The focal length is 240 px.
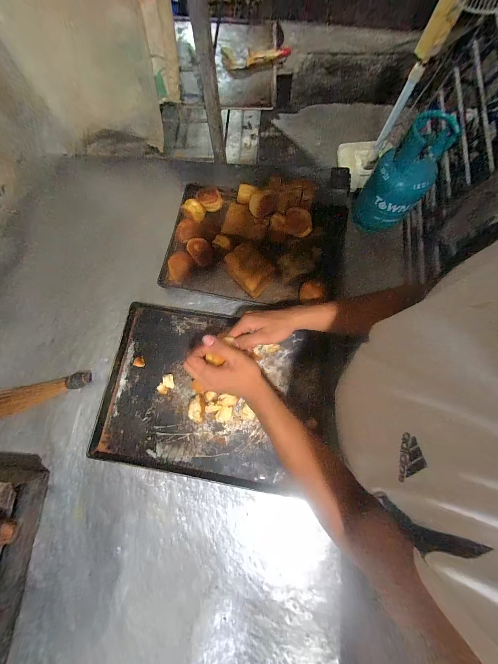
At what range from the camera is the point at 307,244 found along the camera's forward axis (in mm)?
547

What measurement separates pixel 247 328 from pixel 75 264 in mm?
796

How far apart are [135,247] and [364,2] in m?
0.870

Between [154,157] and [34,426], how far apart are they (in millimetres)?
766

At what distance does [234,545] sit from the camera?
0.483 meters

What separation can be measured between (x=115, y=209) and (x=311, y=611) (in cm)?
118.0

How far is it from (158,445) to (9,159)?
83.4 cm

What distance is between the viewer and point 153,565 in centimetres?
48.2

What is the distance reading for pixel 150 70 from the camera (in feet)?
1.601

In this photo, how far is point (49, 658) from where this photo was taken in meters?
0.457

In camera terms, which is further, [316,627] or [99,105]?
[99,105]

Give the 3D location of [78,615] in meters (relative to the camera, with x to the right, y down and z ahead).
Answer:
(-0.331, 0.551, 0.471)

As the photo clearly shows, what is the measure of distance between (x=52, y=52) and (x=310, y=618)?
120.0cm

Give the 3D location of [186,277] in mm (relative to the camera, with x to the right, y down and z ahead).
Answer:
(-146, -127, 566)

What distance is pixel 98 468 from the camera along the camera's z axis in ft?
1.687

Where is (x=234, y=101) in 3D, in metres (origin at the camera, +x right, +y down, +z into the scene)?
(-0.038, -0.597, 0.625)

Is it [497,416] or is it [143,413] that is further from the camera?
[143,413]

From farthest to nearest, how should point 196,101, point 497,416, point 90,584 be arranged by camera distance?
1. point 196,101
2. point 90,584
3. point 497,416

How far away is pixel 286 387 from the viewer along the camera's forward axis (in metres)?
0.543

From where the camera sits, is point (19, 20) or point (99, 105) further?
point (99, 105)

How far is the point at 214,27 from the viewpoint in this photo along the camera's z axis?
636 millimetres

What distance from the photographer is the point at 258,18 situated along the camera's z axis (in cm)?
60.2

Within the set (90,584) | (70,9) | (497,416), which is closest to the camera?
(497,416)
